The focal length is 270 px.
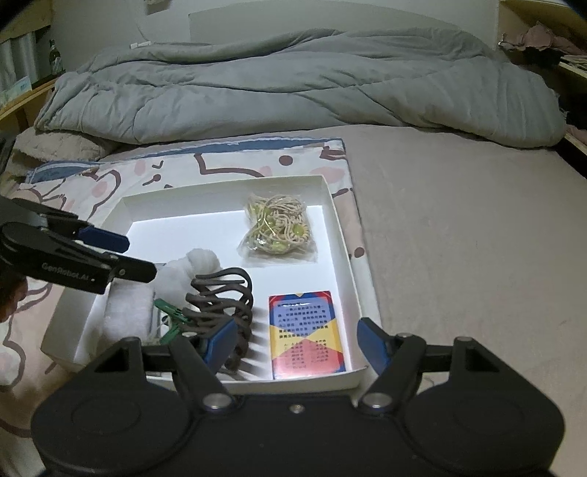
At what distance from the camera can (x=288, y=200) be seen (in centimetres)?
34.9

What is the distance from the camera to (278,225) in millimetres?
319

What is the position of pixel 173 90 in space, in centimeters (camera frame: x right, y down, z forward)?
(-36.7, -47.9, 62.8)

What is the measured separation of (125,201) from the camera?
0.359 meters

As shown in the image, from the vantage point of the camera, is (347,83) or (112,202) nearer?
(112,202)

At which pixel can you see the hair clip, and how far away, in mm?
(240,304), 219 mm

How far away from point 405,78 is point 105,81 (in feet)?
3.095

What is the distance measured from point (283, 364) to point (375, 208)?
0.281 meters

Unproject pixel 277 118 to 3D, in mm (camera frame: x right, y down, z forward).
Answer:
(-55, -332, 607)

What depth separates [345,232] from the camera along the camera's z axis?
316 millimetres

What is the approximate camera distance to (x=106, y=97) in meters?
0.567

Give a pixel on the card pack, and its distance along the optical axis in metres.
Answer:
(304, 334), 0.228 metres

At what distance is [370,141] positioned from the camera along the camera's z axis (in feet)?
1.860

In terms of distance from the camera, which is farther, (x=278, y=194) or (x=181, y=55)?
(x=181, y=55)

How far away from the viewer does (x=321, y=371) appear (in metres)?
0.203

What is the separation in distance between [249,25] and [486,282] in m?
1.189

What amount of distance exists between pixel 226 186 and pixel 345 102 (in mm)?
429

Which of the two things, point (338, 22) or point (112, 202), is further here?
point (338, 22)

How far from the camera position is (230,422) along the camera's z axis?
0.048 meters
